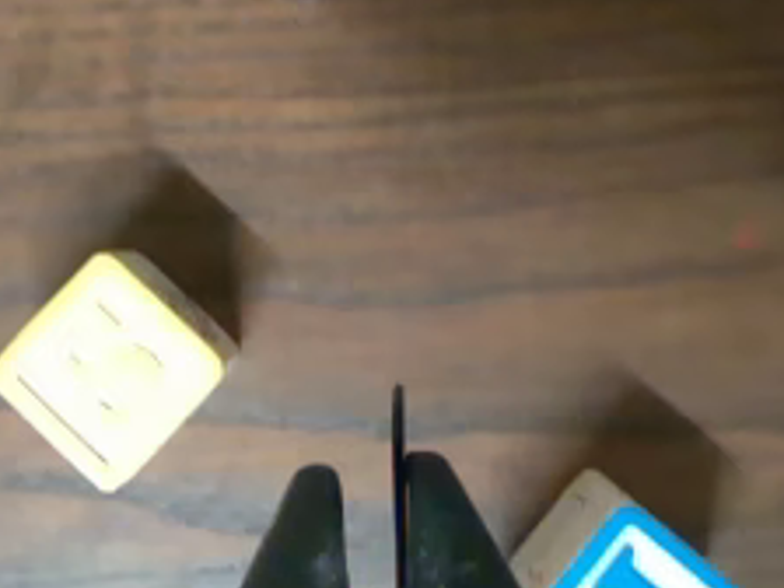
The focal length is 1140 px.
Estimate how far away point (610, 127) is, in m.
0.227
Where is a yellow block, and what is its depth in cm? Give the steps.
Pixel: (110, 372)
Endpoints: (46, 439), (178, 294)
Size in the image = √((178 − 46)² + (439 − 294)²) = 196 px
True size ≈ 3.3 cm
Depth = focal length × true size ÷ size in the image = 1140 × 3.3 ÷ 196 = 19.2 cm
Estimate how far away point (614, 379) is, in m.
0.222
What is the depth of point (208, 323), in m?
0.215
